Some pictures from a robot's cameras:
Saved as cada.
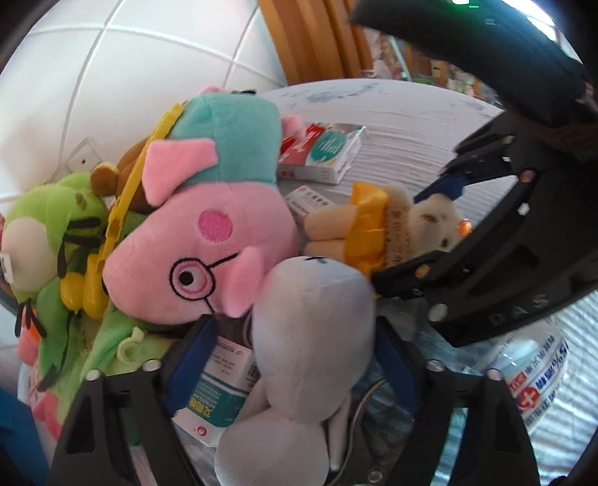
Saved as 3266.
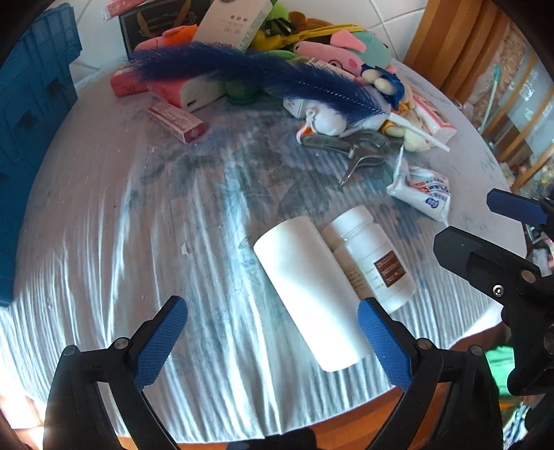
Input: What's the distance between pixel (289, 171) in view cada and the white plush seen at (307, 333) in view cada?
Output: 18.7 cm.
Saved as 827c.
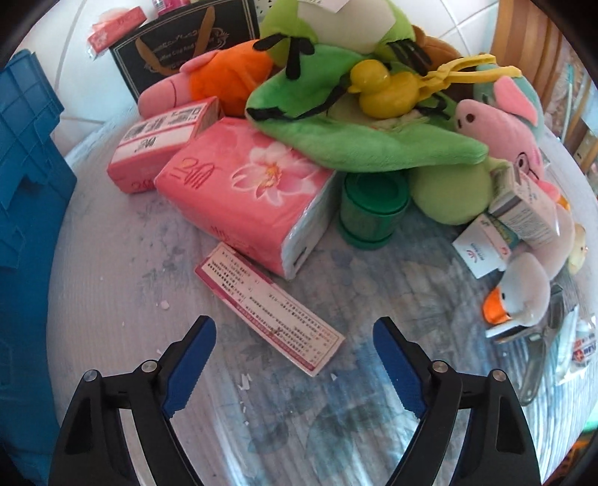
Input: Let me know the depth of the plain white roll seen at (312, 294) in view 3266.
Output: 12.4 cm.
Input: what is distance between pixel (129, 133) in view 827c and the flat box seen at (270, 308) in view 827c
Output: 24.0 cm.
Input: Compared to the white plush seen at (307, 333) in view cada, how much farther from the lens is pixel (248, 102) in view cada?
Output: 5.8 cm.
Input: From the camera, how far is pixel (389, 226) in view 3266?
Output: 19.2 cm.
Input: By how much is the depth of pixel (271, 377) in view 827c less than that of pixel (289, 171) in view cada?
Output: 10.5 cm.
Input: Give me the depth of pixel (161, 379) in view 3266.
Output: 12.3 cm.
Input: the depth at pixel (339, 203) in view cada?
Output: 19.6 cm.
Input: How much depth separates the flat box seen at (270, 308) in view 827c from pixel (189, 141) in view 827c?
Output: 3.0 cm.
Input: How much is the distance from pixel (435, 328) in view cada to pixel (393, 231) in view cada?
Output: 7.5 cm.
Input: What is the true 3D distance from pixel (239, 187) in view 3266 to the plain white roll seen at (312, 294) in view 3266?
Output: 11.9 cm.
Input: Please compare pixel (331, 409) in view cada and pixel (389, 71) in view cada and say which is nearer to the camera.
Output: Pixel (331, 409) in view cada.
